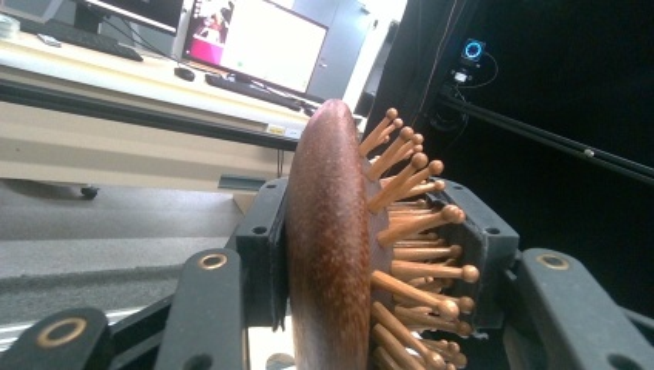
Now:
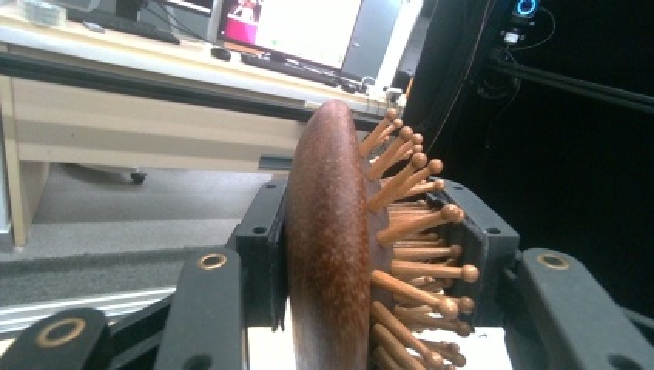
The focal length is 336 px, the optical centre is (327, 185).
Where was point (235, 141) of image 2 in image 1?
[195, 160]
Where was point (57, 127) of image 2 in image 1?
[0, 140]
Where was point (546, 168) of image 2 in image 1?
[490, 198]
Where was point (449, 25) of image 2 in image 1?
[405, 62]
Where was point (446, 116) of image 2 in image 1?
hidden
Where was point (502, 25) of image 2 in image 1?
[452, 65]
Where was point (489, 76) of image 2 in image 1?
[441, 110]
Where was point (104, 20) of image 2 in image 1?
[60, 33]
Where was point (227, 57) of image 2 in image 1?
[191, 78]
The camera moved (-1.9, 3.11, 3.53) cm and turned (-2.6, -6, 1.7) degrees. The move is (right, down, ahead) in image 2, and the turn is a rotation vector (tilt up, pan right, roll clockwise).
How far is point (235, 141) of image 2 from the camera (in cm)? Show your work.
In image 1: (195, 160)
Lens distortion: small
Without the rotation = (195, 160) rotated by (2.6, 6, -1.7) degrees = (233, 149)
Shift in y = 149 − 141 = 8 px, too small to triangulate
Depth by eye ≈ 134.2 cm
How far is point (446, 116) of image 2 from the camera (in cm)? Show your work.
In image 1: hidden, so can't triangulate
Depth by eye ≈ 128.4 cm
